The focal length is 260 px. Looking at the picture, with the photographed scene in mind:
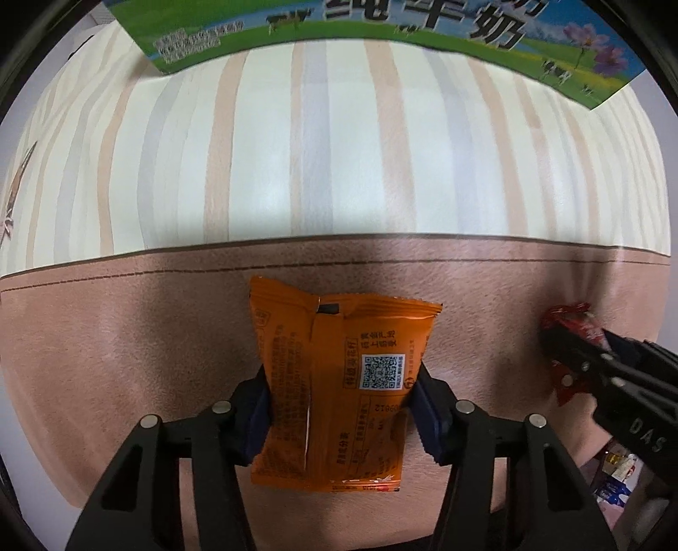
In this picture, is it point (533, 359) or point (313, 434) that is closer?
point (313, 434)

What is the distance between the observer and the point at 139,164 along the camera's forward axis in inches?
4.50

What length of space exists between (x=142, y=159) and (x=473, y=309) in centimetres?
22.3

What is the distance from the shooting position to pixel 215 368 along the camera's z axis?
12.3 centimetres

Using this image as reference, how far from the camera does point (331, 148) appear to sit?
12.4 cm

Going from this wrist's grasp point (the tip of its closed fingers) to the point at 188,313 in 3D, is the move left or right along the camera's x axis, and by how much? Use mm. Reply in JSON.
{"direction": "left", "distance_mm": 83}

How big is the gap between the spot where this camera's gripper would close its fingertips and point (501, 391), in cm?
10.4

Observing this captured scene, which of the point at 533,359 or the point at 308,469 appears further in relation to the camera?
the point at 533,359

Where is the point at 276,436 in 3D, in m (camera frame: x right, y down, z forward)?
(-0.026, 0.056, 0.088)

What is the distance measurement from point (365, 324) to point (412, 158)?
9.7 centimetres

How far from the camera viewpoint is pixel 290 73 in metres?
0.12

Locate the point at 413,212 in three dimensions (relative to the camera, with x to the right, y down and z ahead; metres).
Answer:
(0.036, -0.042, 0.128)

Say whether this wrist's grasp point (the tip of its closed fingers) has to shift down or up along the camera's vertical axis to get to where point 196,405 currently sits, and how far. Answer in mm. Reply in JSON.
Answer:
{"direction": "down", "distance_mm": 30}

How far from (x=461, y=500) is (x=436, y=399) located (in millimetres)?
40

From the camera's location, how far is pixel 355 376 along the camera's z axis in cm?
8.8

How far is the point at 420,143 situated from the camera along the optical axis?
0.410 feet

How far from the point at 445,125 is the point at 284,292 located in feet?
0.43

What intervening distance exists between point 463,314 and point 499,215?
6.3 cm

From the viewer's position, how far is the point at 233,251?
12.1cm

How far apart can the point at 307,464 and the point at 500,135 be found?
208 millimetres

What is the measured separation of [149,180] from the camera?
0.12m

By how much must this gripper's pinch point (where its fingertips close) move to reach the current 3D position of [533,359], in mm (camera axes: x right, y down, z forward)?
(125, 9, 6)

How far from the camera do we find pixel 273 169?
0.12 m

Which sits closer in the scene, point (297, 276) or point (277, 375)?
point (277, 375)

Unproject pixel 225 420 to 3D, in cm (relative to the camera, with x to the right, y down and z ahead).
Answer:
(-3.6, 3.8, 6.5)
